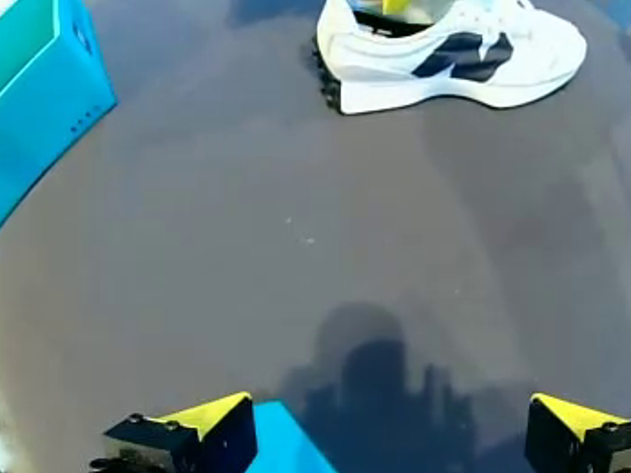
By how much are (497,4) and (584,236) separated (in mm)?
239

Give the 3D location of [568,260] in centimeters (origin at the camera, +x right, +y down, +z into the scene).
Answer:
(22.1, 1.9, 28.4)

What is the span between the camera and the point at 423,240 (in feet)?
1.028

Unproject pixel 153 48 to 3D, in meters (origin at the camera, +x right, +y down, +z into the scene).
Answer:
(-0.243, -0.264, 0.465)

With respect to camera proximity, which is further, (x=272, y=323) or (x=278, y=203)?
(x=278, y=203)

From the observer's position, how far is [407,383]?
0.911ft

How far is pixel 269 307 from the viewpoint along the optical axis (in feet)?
1.039

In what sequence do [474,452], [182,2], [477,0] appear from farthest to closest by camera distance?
[182,2], [477,0], [474,452]

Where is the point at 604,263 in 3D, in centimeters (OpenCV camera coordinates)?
(26.0, 2.3, 27.6)

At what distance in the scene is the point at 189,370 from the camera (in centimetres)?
31.1

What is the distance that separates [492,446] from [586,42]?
0.495 metres

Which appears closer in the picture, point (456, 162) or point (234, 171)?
point (456, 162)

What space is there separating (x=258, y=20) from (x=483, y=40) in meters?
0.288

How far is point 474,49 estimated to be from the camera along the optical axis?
314 millimetres

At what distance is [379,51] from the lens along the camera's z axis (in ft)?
1.003

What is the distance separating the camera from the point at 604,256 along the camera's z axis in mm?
278

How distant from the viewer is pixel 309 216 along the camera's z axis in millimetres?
337

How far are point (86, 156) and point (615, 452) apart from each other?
53.1 centimetres

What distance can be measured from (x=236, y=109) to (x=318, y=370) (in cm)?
27.6

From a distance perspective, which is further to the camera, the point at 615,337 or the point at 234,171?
the point at 234,171

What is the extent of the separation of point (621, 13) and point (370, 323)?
863 mm

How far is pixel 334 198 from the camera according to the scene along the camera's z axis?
339 millimetres

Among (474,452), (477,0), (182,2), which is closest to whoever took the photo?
(474,452)
